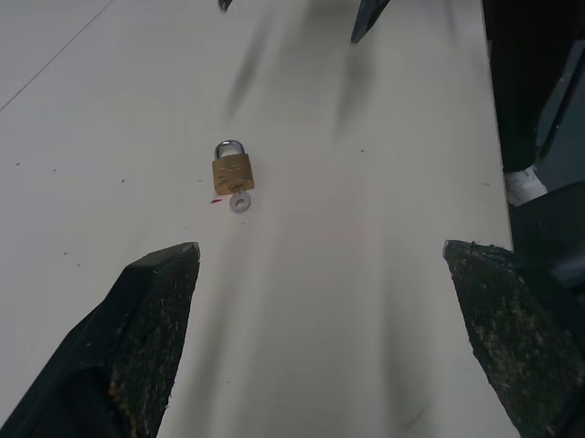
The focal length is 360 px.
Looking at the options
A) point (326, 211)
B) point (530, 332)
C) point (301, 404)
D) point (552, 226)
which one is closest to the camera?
point (530, 332)

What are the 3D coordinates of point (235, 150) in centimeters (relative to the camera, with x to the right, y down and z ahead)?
(-3.8, -4.6, 23.5)

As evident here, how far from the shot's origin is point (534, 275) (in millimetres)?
69

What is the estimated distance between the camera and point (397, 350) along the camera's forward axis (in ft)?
0.53

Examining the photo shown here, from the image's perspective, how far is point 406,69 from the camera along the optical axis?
269mm

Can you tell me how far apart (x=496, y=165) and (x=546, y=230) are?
0.485ft

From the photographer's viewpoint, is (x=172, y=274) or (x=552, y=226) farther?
(x=552, y=226)

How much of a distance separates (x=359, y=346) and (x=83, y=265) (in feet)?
0.52

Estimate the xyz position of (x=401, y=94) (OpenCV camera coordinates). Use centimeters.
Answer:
(7.7, -9.0, 25.5)

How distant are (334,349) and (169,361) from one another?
0.10 meters

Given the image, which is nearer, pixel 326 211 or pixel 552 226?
pixel 326 211

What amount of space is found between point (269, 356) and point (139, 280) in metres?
0.11

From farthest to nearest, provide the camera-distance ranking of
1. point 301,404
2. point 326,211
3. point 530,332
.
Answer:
point 326,211, point 301,404, point 530,332

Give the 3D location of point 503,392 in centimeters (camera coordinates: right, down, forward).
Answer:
(4.5, 3.7, 7.5)

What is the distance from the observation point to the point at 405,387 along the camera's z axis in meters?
0.15

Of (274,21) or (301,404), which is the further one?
(274,21)

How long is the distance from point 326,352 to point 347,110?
0.543 feet

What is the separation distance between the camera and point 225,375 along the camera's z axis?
164 mm

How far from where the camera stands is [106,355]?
2.22 inches

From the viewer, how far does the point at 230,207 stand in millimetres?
213

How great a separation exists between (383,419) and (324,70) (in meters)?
0.24

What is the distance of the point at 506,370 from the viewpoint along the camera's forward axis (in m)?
0.07

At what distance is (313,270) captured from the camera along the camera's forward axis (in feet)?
0.62
